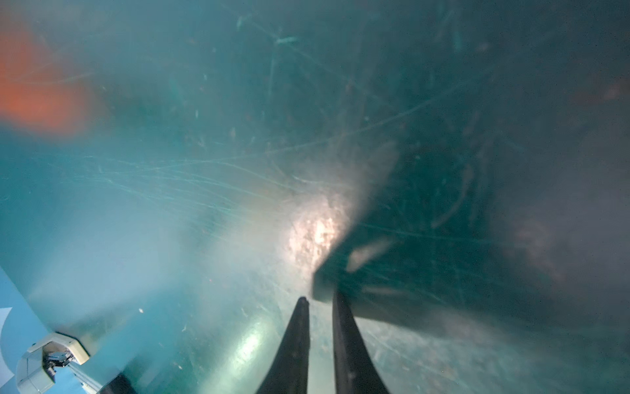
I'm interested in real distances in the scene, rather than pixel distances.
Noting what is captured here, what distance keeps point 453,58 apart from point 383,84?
1.6 centimetres

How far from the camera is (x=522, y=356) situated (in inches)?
2.70

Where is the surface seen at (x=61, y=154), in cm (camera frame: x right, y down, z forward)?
(-17.0, -2.0, 14.8)

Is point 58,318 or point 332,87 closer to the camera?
point 332,87

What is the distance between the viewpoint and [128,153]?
11.6cm

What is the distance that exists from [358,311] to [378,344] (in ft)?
0.054

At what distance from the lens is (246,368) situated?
0.149m

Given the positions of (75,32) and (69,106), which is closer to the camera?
(75,32)

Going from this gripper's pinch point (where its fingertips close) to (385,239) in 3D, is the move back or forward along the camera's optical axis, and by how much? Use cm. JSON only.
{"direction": "back", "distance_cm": 2.0}

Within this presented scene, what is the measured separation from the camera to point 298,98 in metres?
0.069

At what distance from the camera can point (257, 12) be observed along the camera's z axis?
65 millimetres

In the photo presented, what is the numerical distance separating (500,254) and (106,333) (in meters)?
0.392

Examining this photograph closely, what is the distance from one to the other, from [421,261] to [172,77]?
0.111 m

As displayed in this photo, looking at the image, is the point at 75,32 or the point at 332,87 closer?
the point at 332,87

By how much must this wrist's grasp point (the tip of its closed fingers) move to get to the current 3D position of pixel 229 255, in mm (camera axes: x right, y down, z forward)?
(-43, -18, 18)

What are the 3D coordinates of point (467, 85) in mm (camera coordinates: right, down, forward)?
(36, -22, 51)

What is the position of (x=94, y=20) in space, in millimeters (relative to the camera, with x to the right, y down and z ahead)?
(-94, -66, 93)

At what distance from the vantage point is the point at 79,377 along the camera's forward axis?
0.477 m

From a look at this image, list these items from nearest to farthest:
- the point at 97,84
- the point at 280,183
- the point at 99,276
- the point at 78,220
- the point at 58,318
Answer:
the point at 280,183, the point at 97,84, the point at 78,220, the point at 99,276, the point at 58,318

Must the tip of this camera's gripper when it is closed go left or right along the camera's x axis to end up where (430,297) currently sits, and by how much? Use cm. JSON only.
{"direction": "right", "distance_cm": 4.0}

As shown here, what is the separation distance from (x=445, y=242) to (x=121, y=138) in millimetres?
153

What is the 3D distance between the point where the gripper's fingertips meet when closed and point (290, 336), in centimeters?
2.5

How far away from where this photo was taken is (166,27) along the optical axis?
3.13 inches

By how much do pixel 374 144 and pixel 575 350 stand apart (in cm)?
7.8

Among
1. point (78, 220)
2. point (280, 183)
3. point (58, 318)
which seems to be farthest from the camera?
point (58, 318)

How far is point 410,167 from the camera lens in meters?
0.063

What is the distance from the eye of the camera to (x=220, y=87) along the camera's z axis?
3.12 inches
